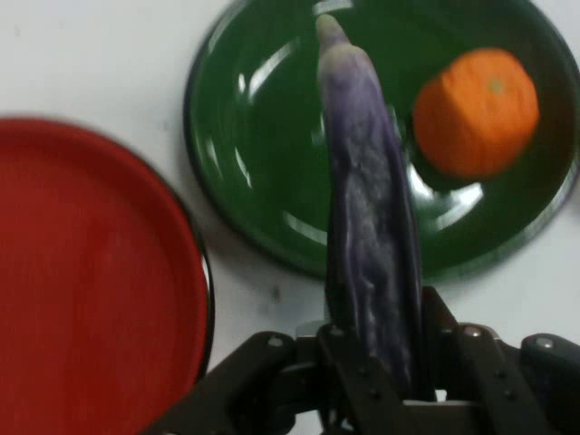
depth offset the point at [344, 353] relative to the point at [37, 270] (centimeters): -18.7
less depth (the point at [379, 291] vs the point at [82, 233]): point at [379, 291]
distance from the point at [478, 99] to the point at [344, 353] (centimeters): 20.4
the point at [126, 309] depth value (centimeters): 29.9
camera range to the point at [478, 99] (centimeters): 28.4
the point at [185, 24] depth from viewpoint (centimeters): 36.2
